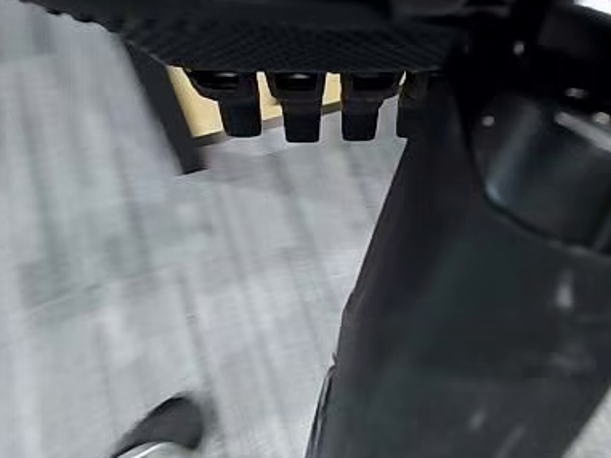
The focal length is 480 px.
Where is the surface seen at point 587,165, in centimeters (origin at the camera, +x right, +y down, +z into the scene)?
(2.8, -0.6, 4.7)

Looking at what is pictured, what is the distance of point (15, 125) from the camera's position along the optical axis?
2.395 feet

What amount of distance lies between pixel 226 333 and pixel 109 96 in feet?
1.326

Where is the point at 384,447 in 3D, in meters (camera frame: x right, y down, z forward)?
(0.013, 0.036, 0.082)

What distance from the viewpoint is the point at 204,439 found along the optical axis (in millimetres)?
596

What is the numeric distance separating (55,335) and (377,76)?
2.060 feet

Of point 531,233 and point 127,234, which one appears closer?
point 531,233

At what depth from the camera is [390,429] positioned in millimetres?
79

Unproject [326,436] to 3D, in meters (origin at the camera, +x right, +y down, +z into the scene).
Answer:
(0.004, 0.038, 0.092)

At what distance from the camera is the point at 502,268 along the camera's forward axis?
2.18 inches

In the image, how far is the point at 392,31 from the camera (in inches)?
2.51

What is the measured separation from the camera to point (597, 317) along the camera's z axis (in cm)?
5.5

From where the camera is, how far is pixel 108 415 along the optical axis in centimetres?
60.5

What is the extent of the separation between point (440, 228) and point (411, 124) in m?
0.097

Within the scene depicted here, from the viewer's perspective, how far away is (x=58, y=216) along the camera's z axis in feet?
2.249

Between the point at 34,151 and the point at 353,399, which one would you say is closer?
the point at 353,399

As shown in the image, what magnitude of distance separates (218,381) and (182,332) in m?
0.078

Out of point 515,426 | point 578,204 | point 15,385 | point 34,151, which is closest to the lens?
point 578,204

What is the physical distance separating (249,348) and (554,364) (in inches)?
23.36

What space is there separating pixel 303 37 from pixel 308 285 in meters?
0.596

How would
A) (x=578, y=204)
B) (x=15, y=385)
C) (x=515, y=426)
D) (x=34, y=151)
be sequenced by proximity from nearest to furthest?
(x=578, y=204) < (x=515, y=426) < (x=15, y=385) < (x=34, y=151)

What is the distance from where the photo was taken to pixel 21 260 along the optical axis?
0.666 metres
